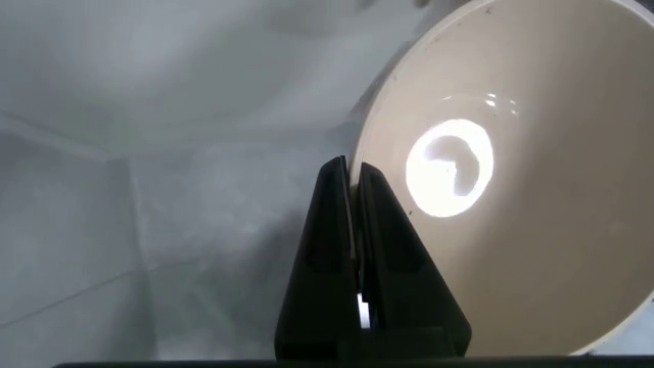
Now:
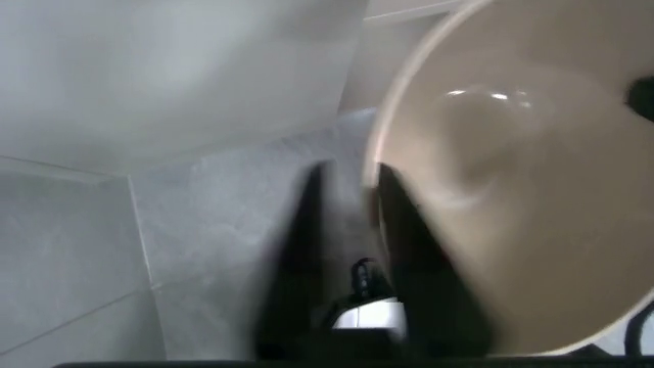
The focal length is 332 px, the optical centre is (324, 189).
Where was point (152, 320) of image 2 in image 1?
[146, 302]
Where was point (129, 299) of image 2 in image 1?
[127, 279]
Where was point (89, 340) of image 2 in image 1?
[94, 316]
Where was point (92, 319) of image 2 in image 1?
[97, 295]
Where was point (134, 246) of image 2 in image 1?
[132, 228]
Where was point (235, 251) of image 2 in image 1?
[232, 238]
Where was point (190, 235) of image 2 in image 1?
[189, 220]
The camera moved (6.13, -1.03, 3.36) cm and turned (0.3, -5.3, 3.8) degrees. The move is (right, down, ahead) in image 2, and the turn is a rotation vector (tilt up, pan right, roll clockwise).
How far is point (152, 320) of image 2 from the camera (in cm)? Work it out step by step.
Same point in image 1: (146, 302)
Lens distortion: small
With the camera's turn undone = (146, 302) rotated by (-0.3, 5.3, -3.8) degrees = (191, 309)
Shift in x = 191 - 152 = 39 px
Pixels from centre = 191 - 324 = -133 px
Depth = (focal length * move right - pixels from centre * move ahead) / shift = (332 * 6.13 - (-133) * 3.36) / 39 = (2035.16 - (-446.88)) / 39 = 2482.04 / 39 = 63.6 cm
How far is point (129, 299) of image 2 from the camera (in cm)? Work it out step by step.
Same point in image 1: (127, 279)
Lens distortion: small
With the camera's turn undone = (127, 279) rotated by (-0.3, 5.3, -3.8) degrees = (172, 288)
Shift in x = 172 - 129 = 43 px
Pixels from centre = 172 - 324 = -152 px
Depth = (focal length * move right - pixels from centre * move ahead) / shift = (332 * 6.13 - (-152) * 3.36) / 43 = (2035.16 - (-510.72)) / 43 = 2545.88 / 43 = 59.2 cm
